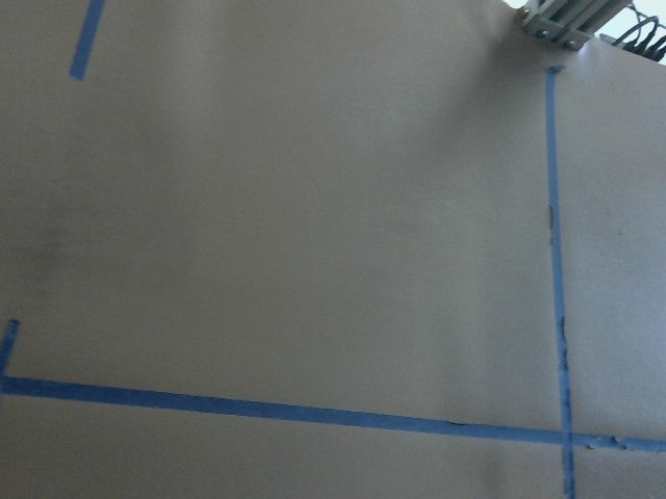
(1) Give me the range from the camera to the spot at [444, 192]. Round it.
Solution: Approximately 0.40 m.
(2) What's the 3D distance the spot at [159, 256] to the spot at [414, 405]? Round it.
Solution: I'd say 0.21 m.
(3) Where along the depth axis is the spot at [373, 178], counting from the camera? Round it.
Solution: Around 0.38 m.
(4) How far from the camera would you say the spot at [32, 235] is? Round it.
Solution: The spot at [32, 235] sits about 0.30 m away.
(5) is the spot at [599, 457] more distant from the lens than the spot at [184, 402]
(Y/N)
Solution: Y
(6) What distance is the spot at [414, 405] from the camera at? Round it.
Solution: Maybe 0.35 m.
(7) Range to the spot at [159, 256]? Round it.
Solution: Approximately 0.32 m.
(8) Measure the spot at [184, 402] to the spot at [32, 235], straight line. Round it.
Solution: Roughly 0.14 m.
